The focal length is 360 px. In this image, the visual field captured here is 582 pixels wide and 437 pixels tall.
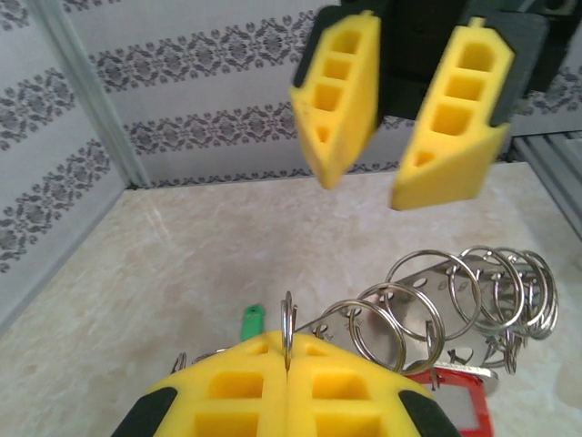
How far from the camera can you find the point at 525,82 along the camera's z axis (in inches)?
4.31

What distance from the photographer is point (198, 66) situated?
609mm

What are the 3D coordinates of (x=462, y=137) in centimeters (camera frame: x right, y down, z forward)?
(5.5, -2.6, 11.1)

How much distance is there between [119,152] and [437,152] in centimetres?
73.7

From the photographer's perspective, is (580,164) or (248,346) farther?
(580,164)

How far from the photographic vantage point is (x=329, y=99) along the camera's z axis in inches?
5.36

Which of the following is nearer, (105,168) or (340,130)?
(340,130)

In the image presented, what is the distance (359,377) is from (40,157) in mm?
665

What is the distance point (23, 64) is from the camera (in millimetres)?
552

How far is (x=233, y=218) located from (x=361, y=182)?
0.213 meters

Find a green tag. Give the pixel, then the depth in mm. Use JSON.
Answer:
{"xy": [249, 320], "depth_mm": 398}

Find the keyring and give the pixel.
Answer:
(453,293)

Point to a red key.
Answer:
(462, 407)

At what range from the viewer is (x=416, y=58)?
0.521 ft

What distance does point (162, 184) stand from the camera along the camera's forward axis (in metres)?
0.781

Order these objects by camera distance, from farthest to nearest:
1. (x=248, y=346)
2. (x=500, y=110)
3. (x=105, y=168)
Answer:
1. (x=105, y=168)
2. (x=500, y=110)
3. (x=248, y=346)

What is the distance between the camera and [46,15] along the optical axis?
1.894ft

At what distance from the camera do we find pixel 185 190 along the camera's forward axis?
66.7 centimetres

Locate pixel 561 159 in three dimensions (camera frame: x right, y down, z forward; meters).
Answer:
(0.406, -0.091, 0.519)

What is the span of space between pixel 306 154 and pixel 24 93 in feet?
2.004
